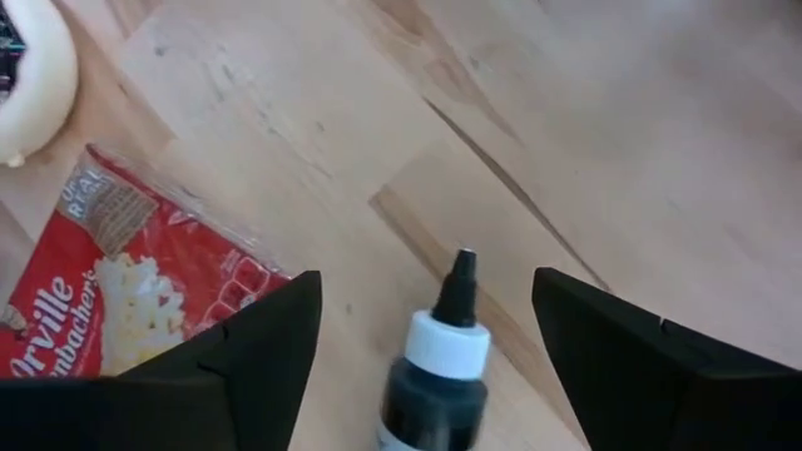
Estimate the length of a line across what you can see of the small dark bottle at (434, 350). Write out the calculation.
Physical size ≈ 2.7 cm
Edges: (404, 348), (488, 355)
Apparent size = √((488 − 404)² + (355 − 348)²) = 84 px
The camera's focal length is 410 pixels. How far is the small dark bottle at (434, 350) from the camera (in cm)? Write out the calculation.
Distance from the camera = focal length × physical size ÷ apparent size = 410 × 2.7 ÷ 84 = 13.2 cm
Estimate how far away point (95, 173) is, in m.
0.162
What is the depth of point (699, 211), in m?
0.142
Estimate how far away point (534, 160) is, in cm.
15.1
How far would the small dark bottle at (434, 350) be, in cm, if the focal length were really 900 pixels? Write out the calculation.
Distance from the camera = focal length × physical size ÷ apparent size = 900 × 2.7 ÷ 84 = 28.9 cm
